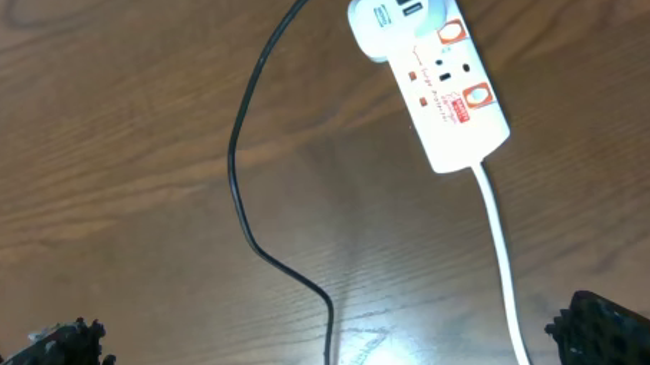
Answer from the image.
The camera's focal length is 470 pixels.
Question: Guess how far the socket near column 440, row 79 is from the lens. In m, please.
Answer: 0.366 m

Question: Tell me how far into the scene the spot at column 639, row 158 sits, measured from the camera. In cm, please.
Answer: 36.3 cm

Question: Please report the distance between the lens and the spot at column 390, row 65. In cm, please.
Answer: 39.8 cm

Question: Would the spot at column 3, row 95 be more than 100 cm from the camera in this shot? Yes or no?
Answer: no

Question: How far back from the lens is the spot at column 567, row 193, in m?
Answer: 0.376 m

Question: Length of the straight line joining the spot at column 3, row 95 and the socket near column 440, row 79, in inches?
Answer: 17.8 in

